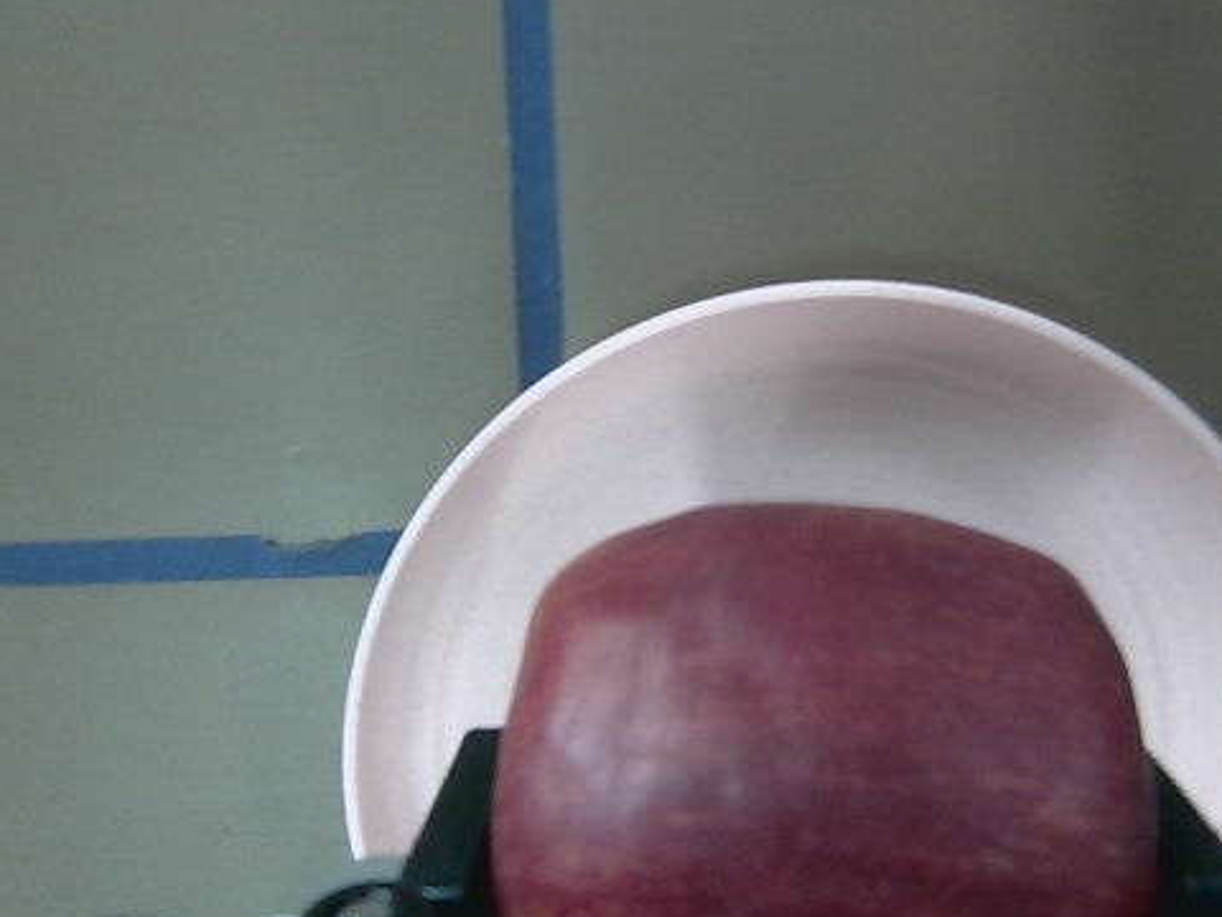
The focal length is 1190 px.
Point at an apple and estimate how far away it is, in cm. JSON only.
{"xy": [826, 818], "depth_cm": 11.0}
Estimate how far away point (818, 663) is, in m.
0.12
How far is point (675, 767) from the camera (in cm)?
11.2
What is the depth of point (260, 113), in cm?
25.1
